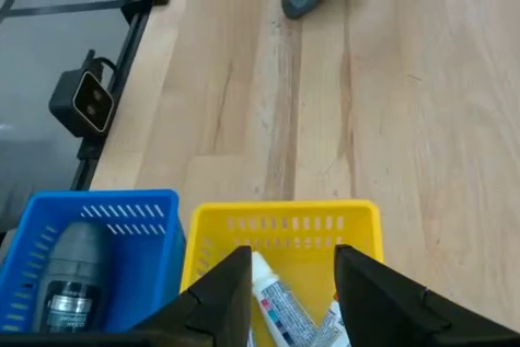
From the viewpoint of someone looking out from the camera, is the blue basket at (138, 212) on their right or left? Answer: left
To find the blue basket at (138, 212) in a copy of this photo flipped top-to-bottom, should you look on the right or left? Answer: left
